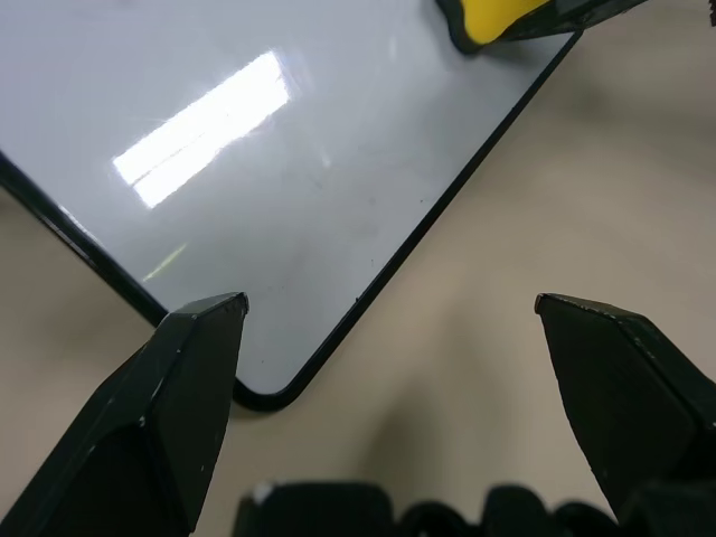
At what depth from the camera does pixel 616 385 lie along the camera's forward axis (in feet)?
0.24

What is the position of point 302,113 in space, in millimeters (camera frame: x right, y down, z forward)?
(-18, -51, 143)

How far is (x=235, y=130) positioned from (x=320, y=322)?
0.06m

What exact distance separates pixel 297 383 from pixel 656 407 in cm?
9.0

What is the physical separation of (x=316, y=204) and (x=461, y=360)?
70 millimetres

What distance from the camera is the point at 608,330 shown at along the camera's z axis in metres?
0.08

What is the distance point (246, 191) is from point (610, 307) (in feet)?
0.32

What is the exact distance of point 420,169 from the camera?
0.555 ft

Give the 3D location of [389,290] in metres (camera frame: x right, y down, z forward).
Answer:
(0.012, 0.007, 0.161)

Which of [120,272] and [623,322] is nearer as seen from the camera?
[623,322]

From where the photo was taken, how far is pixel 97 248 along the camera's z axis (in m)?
0.11

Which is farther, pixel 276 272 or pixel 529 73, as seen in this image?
pixel 529 73

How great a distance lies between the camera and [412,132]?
0.17m

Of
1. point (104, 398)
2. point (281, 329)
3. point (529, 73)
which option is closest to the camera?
point (104, 398)

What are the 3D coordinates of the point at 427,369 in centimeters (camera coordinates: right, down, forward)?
(2.3, 3.2, 14.4)

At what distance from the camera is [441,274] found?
0.542 feet

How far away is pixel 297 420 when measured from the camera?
132 mm

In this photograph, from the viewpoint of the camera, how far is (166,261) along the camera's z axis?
114 millimetres

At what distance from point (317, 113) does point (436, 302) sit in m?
0.08

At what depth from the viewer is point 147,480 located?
2.43 inches

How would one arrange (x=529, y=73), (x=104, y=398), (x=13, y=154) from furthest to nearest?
(x=529, y=73) → (x=13, y=154) → (x=104, y=398)

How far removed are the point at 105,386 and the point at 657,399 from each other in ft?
0.27

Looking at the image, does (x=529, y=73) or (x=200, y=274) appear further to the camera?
(x=529, y=73)
